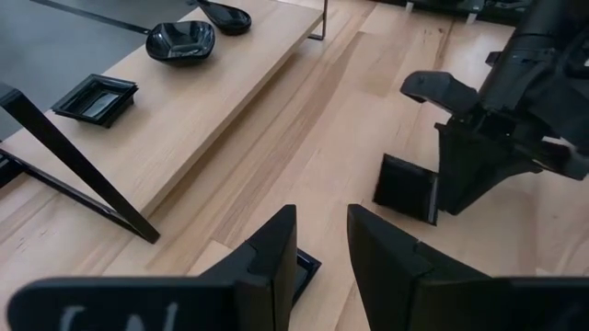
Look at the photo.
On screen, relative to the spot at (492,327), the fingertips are higher.
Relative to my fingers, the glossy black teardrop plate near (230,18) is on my left.
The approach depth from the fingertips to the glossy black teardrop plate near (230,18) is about 36.6 cm.
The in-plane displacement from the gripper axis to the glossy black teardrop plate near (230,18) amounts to 10.5 cm left and 11.1 cm up.
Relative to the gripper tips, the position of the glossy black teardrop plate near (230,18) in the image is higher.
